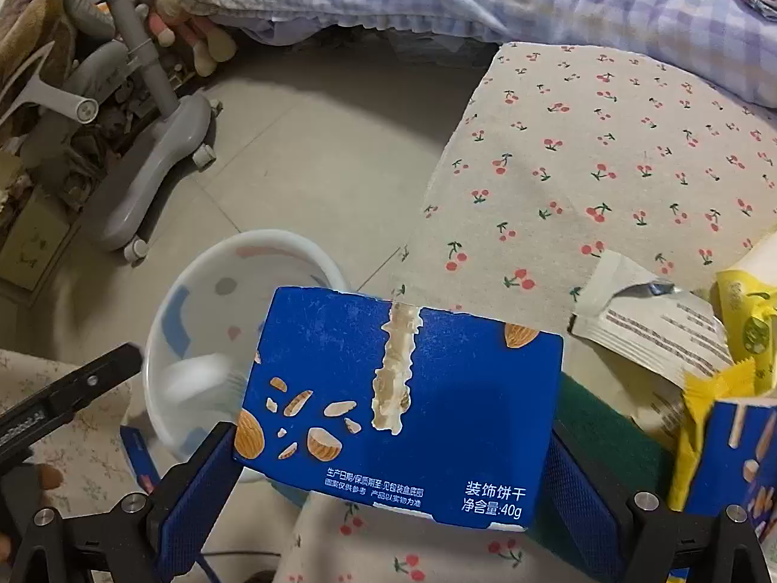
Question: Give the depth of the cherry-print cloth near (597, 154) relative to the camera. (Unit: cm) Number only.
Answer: 19.8

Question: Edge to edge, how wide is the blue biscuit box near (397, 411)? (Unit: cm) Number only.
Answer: 5.4

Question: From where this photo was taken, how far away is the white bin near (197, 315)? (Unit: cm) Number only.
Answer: 29.8

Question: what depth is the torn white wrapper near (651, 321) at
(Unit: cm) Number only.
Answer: 13.0

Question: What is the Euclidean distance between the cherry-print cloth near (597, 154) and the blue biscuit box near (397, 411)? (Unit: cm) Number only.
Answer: 21.8

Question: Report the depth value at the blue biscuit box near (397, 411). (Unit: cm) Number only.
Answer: 9.4

